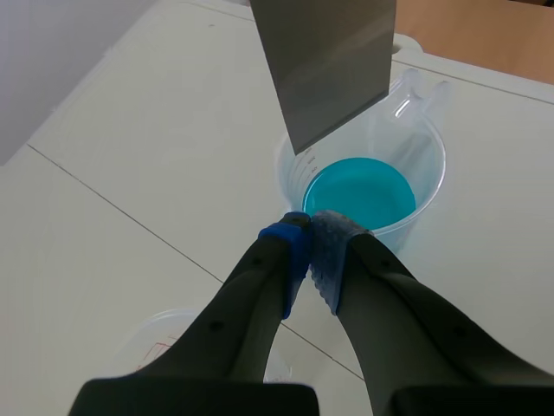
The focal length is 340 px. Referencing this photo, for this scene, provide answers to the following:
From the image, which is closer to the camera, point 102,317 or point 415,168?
point 415,168

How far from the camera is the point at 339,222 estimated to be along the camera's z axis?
0.382 feet

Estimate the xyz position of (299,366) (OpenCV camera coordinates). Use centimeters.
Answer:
(1.3, 10.3, 23.0)

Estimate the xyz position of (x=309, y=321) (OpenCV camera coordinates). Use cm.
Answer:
(2.1, 7.6, 24.0)

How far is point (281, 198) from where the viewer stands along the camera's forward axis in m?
0.28

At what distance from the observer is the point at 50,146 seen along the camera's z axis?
38.1 centimetres

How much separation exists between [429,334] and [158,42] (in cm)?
45.4

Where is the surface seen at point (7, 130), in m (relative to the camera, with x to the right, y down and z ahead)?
(-0.399, -0.123, 0.493)

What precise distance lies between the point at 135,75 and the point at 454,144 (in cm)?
35.0

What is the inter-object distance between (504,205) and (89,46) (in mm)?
608

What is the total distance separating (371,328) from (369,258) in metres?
0.02

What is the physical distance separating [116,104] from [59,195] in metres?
0.12

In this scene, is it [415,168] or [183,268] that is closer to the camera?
[415,168]

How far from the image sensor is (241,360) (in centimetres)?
6.5

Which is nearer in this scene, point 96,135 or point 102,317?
point 102,317

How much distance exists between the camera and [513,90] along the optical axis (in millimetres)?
275

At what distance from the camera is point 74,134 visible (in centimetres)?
38.0

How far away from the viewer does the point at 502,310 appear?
215 mm

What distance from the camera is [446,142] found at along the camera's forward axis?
27.1 cm

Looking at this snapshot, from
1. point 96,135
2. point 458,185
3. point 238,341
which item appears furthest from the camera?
point 96,135

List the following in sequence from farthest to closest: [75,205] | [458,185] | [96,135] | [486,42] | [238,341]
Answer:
1. [486,42]
2. [96,135]
3. [75,205]
4. [458,185]
5. [238,341]

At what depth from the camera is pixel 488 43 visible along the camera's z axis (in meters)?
0.57

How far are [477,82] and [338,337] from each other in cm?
24.0
